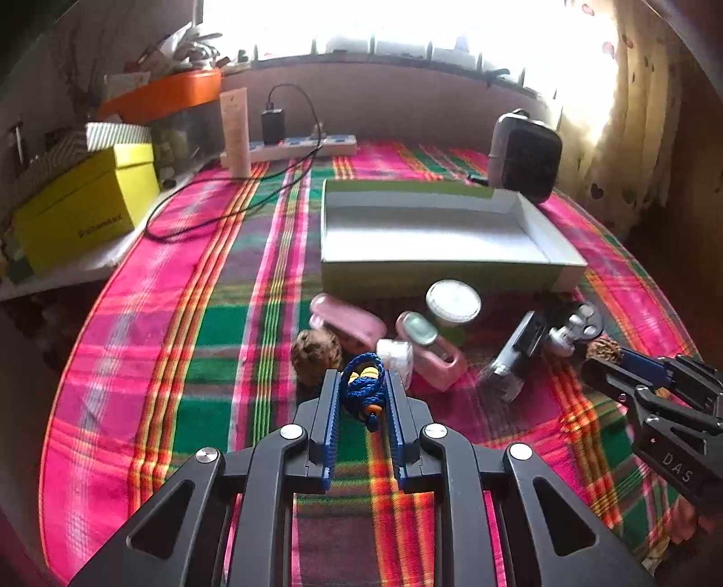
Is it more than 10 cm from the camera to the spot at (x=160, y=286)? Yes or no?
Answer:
Yes
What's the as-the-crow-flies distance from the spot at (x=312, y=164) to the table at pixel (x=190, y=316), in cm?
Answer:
Around 33.4 cm.
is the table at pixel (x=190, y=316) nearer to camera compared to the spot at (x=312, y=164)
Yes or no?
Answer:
Yes
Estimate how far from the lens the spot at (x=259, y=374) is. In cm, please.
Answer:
The camera is 15.8 cm from the spot at (x=259, y=374).
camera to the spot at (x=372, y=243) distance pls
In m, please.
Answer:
It's about 0.249 m away.
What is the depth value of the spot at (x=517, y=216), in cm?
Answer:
Estimated at 30.0 cm.
